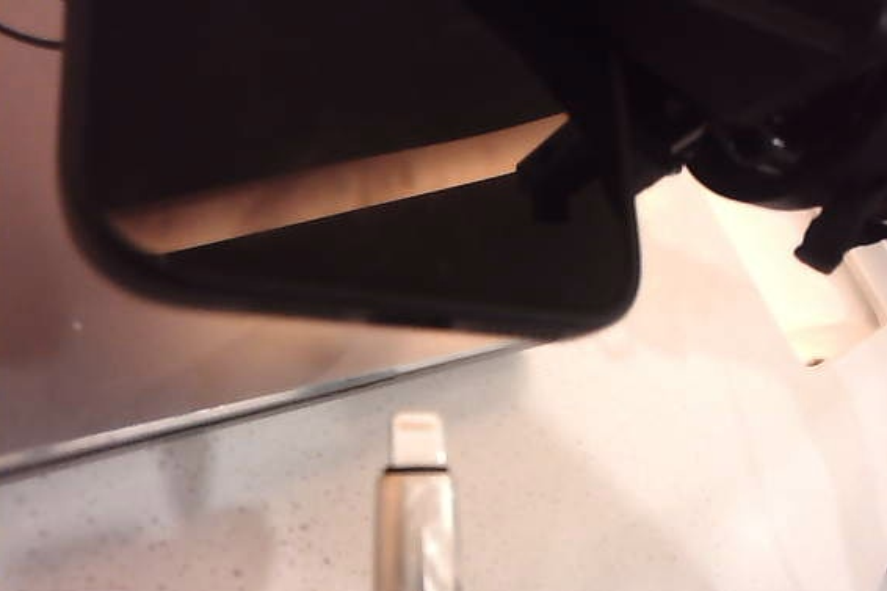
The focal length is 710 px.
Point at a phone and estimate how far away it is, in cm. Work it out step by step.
Location: (362, 174)
Edges: (62, 154), (627, 173)
Size in pixels = √((627 - 62)² + (173 - 154)²) = 565 px
Actual size ≈ 8.2 cm
Depth = focal length × actual size / size in pixels = 710 × 8.2 / 565 = 10.3 cm
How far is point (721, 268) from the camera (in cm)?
50.8
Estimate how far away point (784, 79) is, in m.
0.119
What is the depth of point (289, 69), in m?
0.093
